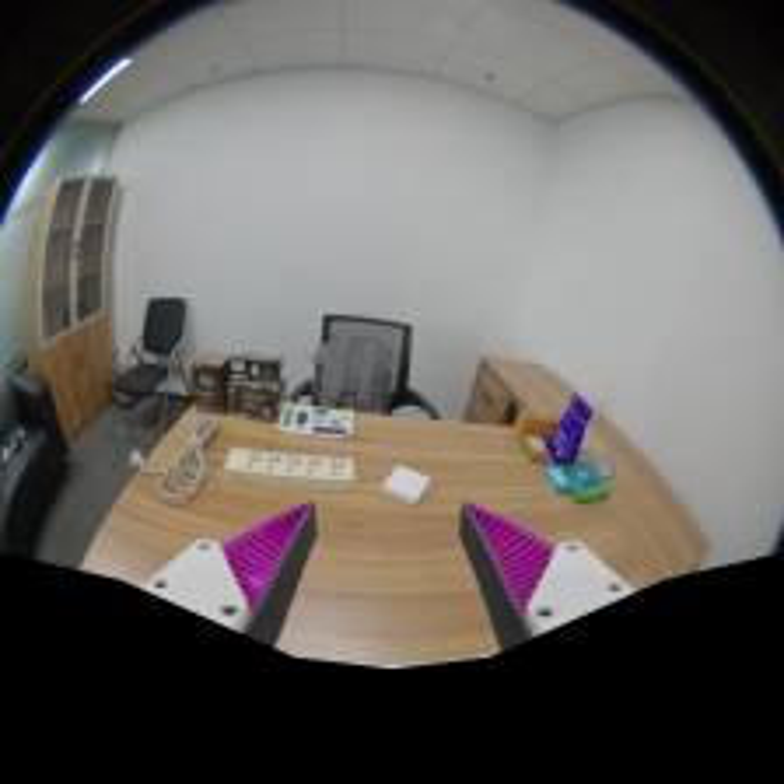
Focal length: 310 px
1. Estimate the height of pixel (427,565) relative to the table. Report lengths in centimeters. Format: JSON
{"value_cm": 0.0}
